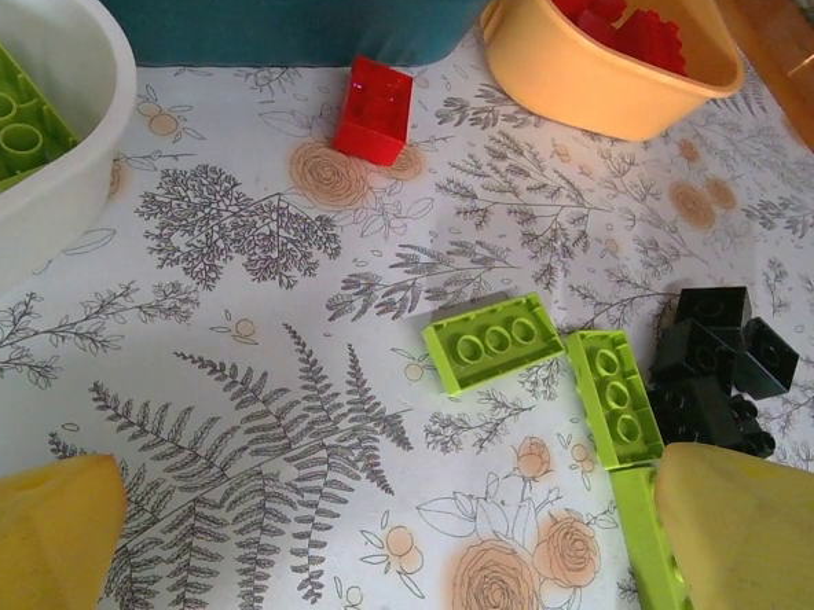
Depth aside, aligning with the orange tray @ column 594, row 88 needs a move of 122mm right and 38mm up.
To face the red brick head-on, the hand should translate 5mm left and 34mm up.
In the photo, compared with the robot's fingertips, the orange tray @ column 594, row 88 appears higher.
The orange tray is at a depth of 307mm.
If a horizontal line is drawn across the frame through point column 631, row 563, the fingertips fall above it.
